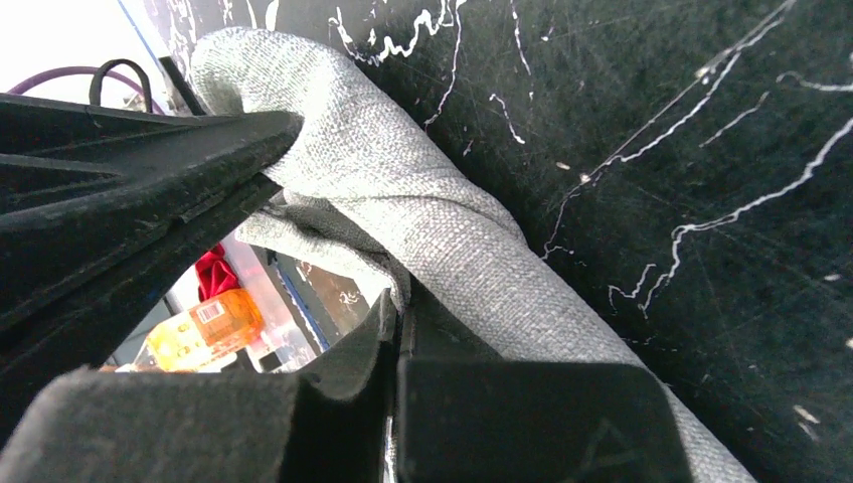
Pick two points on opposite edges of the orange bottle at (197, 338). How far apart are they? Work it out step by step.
Physical size ≈ 8.3 cm
Endpoints: (184, 312), (209, 362)
Apparent size = √((209 - 184)² + (362 - 312)²) = 56 px
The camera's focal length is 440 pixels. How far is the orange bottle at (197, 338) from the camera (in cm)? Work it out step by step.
Depth = focal length × physical size / apparent size = 440 × 8.3 / 56 = 65.2 cm
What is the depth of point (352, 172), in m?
0.101
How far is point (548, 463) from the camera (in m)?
0.029
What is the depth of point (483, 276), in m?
0.093
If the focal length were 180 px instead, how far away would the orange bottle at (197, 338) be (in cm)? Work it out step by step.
Depth = focal length × physical size / apparent size = 180 × 8.3 / 56 = 26.7 cm
